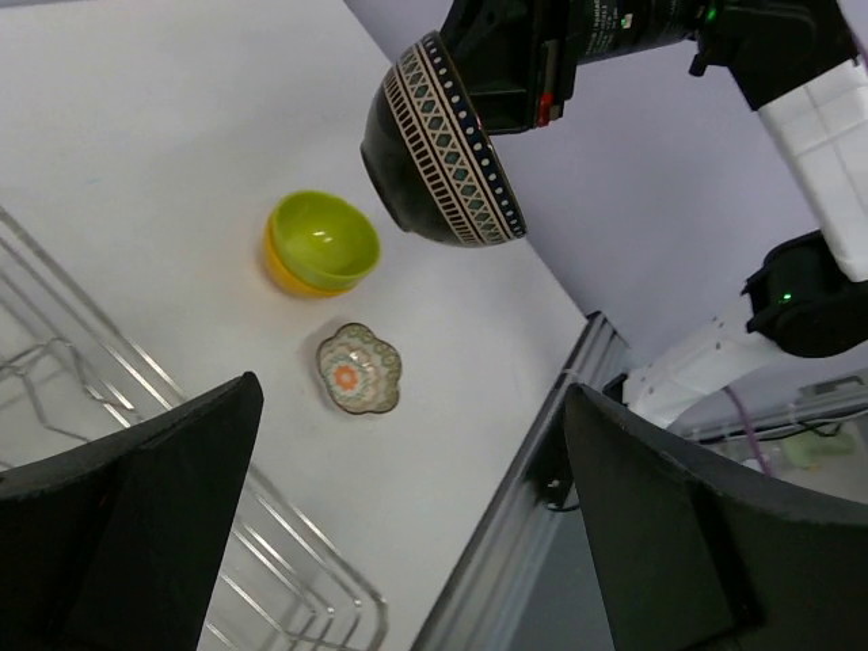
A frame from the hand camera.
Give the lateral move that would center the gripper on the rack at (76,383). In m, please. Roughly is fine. 0.28 m left to line up with the rack at (76,383).
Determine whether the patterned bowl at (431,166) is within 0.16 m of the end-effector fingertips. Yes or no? yes
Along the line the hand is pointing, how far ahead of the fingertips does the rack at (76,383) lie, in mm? 145 mm along the approach axis.
